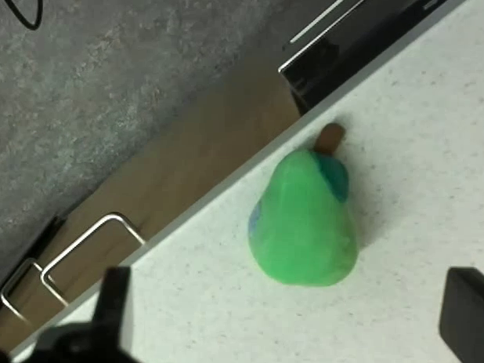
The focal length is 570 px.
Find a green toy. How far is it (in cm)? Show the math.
Position in the image: (303, 238)
Edge pixels: (292, 153), (308, 285)
Apparent span = sqrt((308 - 292)^2 + (285 - 153)^2) = 133 px
Real span ≈ 7.4 cm
Distance = focal length * real span / apparent span = 570 * 7.4 / 133 = 31.7 cm
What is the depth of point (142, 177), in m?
0.823
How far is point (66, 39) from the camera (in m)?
1.225
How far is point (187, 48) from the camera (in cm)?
119.9
